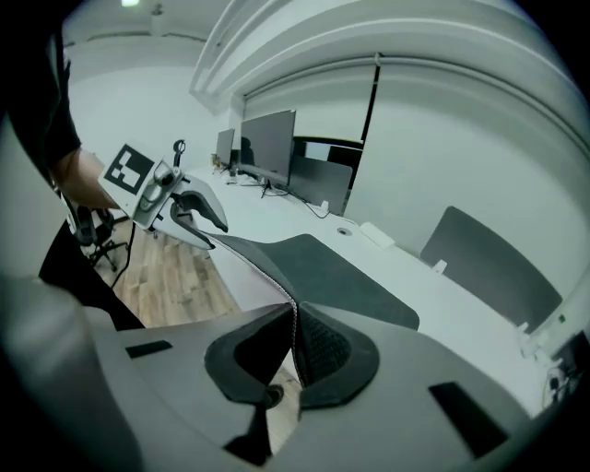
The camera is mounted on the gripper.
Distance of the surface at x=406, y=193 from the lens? 64.1 cm
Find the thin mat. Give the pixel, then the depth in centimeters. x=322, y=273, 35.9 cm
